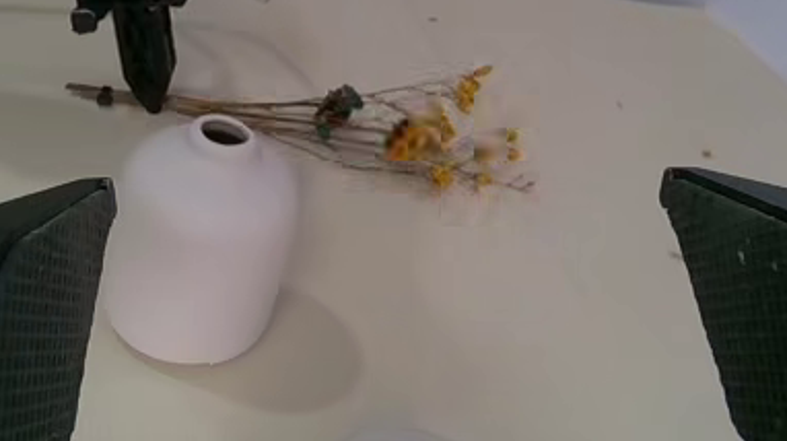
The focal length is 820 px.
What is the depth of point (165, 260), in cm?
31.6
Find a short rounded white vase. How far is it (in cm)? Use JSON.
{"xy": [207, 194], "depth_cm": 30.6}
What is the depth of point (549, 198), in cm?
51.8
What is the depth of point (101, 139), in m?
0.461
